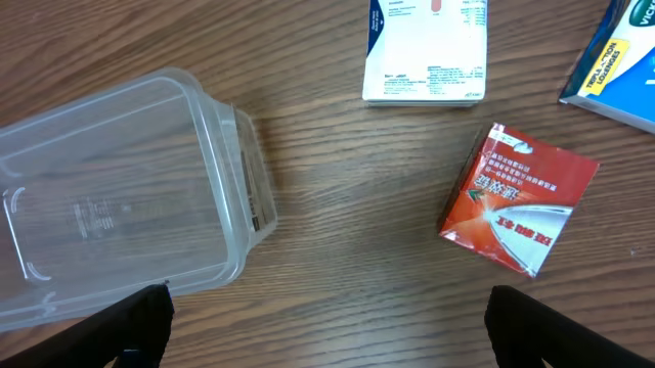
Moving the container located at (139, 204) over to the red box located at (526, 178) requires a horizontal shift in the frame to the right.
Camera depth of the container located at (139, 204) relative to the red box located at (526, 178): farther.
